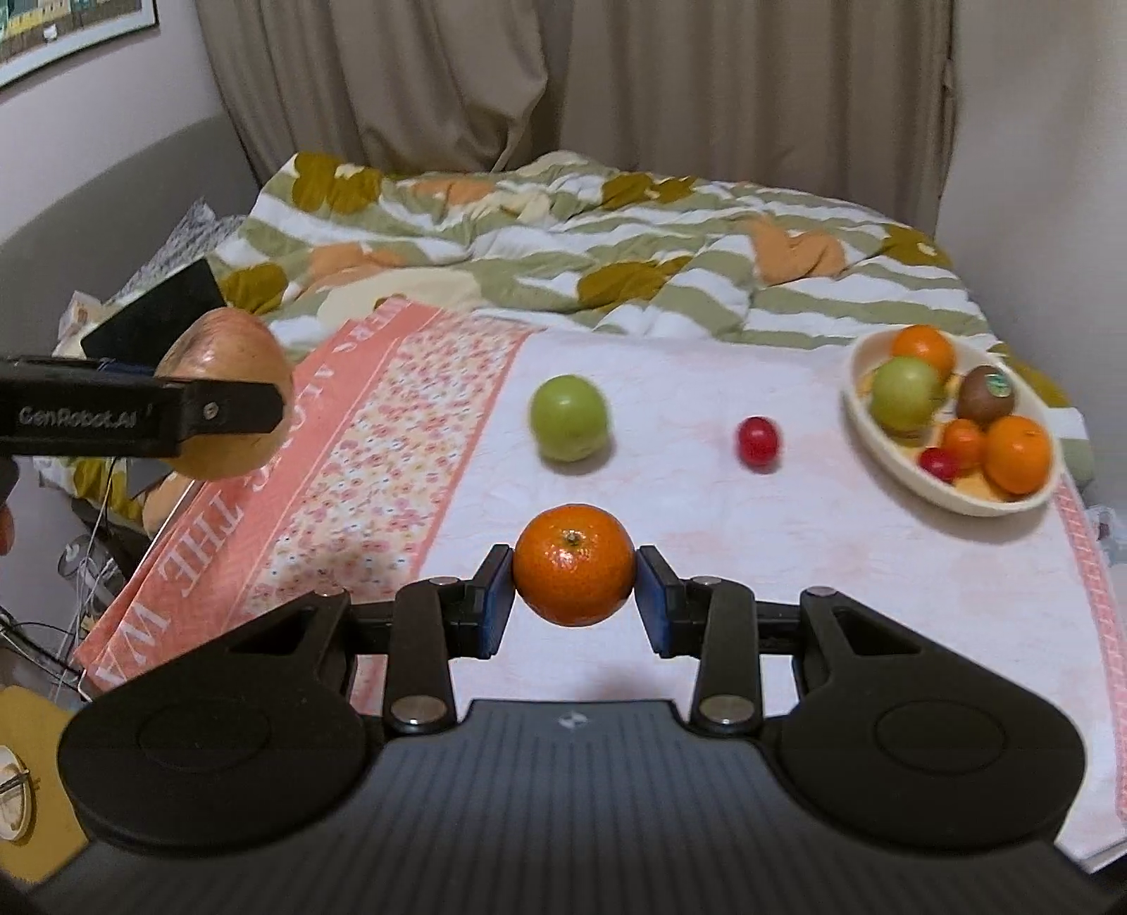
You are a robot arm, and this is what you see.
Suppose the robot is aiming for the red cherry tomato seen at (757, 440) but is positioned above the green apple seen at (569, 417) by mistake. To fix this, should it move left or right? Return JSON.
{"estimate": "right"}
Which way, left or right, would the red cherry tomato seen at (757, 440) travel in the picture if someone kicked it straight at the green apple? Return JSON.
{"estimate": "left"}
